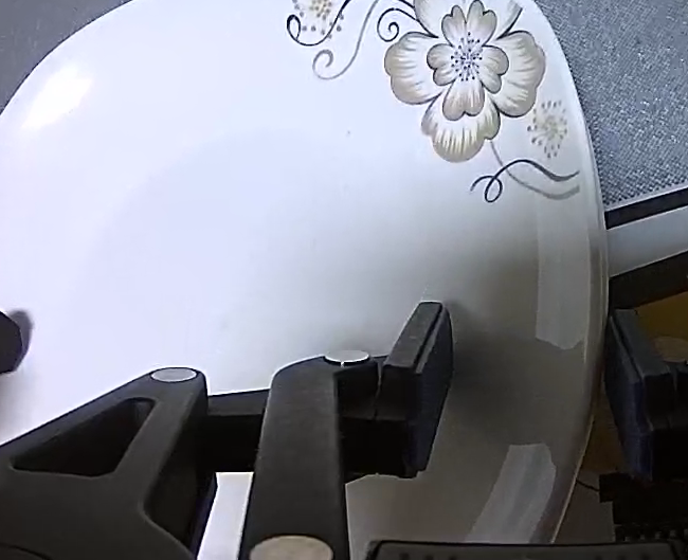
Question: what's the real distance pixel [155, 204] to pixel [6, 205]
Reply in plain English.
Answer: The 3D distance between pixel [155, 204] and pixel [6, 205] comes to 49 mm.

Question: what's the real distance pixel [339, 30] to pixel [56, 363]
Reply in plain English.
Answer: The 3D distance between pixel [339, 30] and pixel [56, 363] comes to 121 mm.

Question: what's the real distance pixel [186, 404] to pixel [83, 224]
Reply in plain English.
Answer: The 3D distance between pixel [186, 404] and pixel [83, 224] comes to 149 mm.

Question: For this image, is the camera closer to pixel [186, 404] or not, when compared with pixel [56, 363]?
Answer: yes

